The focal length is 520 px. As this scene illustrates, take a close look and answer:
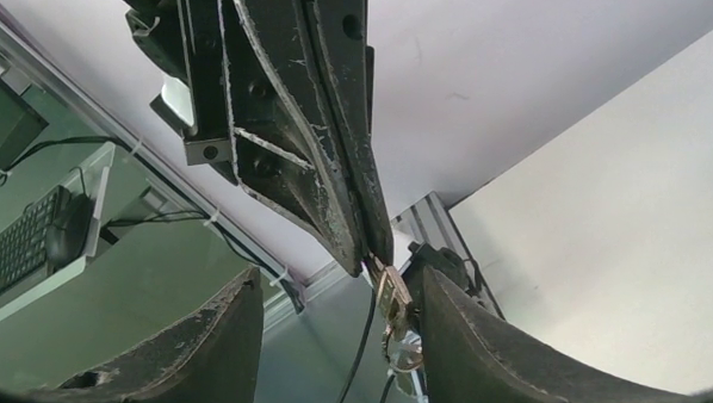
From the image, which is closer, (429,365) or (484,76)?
(429,365)

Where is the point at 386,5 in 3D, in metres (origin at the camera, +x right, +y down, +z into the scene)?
(0.041, -0.270, 0.718)

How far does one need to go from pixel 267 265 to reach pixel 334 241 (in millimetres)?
733

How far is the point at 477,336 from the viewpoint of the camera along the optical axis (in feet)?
0.306

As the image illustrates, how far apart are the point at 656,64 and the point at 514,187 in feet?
1.004

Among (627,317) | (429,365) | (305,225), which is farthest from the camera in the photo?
(627,317)

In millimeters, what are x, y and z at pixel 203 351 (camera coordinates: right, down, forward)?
(-26, 25, 85)

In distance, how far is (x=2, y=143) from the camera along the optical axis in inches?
26.37

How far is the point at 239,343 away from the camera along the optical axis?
104mm

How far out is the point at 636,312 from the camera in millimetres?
507

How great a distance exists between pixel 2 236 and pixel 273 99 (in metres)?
0.844

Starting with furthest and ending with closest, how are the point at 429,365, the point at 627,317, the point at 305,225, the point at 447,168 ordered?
the point at 447,168 > the point at 627,317 > the point at 305,225 > the point at 429,365

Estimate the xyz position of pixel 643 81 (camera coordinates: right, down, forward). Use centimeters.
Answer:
(40.5, -16.9, 73.5)

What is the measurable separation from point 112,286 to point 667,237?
2.761 ft

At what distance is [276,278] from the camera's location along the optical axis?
2.925ft

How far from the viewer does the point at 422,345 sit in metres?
0.136

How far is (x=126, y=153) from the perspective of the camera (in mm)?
750

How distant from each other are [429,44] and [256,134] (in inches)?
24.19

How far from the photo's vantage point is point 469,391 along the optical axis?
0.283 feet

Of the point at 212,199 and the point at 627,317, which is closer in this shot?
the point at 627,317

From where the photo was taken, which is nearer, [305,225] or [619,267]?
[305,225]

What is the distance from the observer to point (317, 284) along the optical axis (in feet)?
2.957

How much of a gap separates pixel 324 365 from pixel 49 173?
1.683 feet
